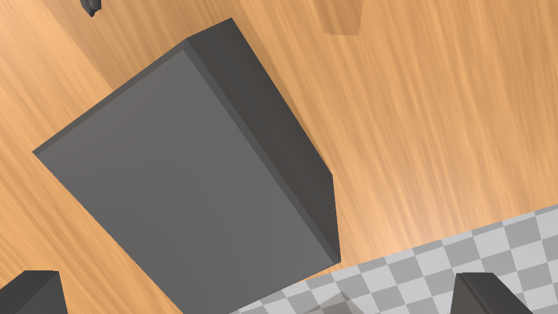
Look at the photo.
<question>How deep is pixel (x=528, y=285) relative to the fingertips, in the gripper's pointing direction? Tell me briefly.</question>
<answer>67 mm from the fingertips.</answer>
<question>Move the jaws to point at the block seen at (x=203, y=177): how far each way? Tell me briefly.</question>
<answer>12 mm left and 33 mm up, roughly.</answer>
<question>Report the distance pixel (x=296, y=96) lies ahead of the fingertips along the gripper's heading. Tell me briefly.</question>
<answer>59 mm.</answer>
